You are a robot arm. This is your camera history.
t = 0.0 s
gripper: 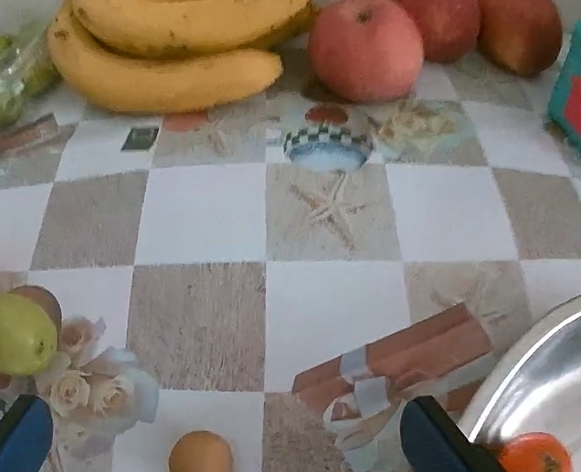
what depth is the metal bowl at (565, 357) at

16.5 centimeters

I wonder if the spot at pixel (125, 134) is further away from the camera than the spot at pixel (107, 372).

Yes

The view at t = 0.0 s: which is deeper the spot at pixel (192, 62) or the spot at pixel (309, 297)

The spot at pixel (192, 62)

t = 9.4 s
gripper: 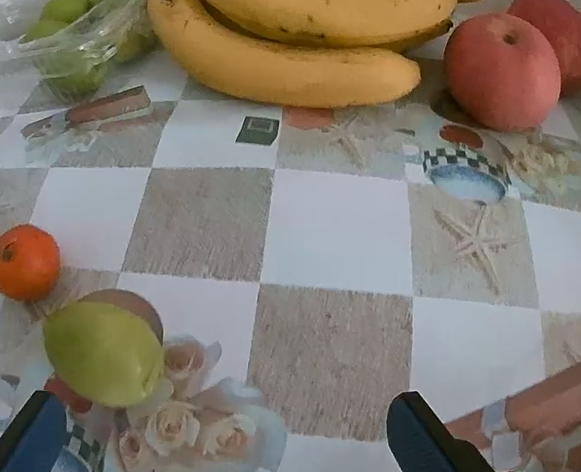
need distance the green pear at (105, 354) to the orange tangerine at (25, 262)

6.9 centimeters

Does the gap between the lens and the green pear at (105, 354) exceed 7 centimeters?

Yes

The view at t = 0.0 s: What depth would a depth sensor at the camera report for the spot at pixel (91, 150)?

25.2 centimeters

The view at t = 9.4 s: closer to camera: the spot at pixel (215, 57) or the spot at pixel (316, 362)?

The spot at pixel (316, 362)

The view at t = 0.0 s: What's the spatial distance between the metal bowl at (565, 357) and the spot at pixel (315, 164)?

16.6 centimeters

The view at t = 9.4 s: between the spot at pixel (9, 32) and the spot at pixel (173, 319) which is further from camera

The spot at pixel (9, 32)

